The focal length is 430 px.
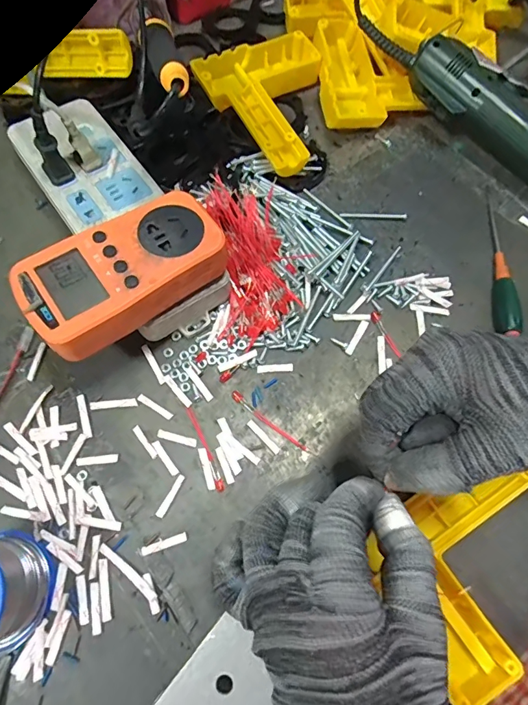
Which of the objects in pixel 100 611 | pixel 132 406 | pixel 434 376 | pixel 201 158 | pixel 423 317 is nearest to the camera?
pixel 434 376

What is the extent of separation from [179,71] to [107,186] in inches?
4.72

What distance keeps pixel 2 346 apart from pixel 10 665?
0.680 ft

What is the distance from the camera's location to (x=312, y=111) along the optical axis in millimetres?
419

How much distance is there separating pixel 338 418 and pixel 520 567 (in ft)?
0.484

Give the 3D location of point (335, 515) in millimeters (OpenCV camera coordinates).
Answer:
(32, 73, 194)

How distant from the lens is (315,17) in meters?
0.426

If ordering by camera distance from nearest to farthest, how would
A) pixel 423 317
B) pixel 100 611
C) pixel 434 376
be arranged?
pixel 434 376 < pixel 100 611 < pixel 423 317

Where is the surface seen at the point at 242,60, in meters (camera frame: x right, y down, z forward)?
(-0.020, -0.282, 0.417)

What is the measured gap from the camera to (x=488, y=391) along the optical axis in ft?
0.648

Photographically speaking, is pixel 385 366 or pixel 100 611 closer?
pixel 100 611

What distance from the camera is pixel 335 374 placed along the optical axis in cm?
32.2

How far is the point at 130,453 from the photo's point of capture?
0.299 meters

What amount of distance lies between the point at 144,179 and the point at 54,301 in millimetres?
142

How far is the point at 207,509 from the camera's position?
0.287 m

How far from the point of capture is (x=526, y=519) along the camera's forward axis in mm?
291

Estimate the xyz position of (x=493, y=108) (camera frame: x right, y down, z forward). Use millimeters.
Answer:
(193, -206, 364)

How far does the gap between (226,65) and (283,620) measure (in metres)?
0.451

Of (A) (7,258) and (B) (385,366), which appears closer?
(B) (385,366)

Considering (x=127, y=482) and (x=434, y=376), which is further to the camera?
(x=127, y=482)

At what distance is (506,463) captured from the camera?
193mm

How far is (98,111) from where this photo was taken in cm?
38.2

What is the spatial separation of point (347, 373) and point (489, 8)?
431mm
